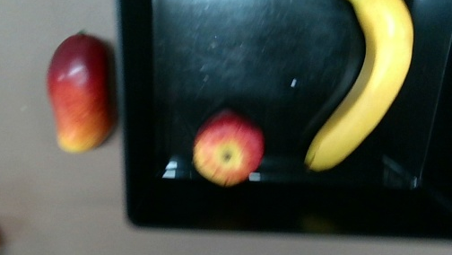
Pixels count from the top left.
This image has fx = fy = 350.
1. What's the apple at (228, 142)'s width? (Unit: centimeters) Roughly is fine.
7 centimeters
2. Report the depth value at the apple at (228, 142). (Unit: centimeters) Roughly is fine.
32 centimeters
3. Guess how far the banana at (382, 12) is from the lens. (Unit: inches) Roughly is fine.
12 inches
